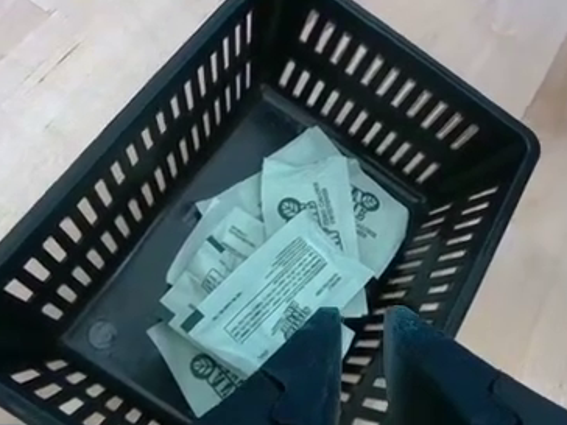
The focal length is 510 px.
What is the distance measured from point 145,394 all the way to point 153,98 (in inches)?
3.70

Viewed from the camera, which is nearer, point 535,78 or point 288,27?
point 288,27

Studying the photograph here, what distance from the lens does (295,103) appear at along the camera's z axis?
0.210m

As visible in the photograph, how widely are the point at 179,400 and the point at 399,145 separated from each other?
12.5 cm

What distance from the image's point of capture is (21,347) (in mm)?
138

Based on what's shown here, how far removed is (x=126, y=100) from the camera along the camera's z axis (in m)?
0.201

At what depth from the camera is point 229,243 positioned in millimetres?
177

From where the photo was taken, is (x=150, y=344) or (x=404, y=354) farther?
(x=150, y=344)

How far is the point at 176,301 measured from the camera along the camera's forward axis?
0.551 ft

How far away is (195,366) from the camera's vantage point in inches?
6.61

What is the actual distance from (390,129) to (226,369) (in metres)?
0.109

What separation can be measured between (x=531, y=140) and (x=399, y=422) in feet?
0.396

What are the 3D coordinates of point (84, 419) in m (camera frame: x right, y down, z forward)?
(-0.050, 0.052, 0.124)

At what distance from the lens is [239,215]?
182mm

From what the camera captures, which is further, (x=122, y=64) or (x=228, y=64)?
(x=122, y=64)

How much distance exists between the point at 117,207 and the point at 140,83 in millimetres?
68

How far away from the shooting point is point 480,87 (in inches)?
9.66

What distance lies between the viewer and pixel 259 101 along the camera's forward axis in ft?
0.687

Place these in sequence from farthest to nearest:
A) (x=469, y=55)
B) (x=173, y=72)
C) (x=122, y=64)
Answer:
1. (x=469, y=55)
2. (x=122, y=64)
3. (x=173, y=72)

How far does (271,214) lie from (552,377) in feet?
0.447

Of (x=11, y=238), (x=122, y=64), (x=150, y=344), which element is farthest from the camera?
(x=122, y=64)

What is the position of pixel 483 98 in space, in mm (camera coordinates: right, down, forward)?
(68, -39, 172)

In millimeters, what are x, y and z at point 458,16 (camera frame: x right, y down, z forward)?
(89, -99, 257)
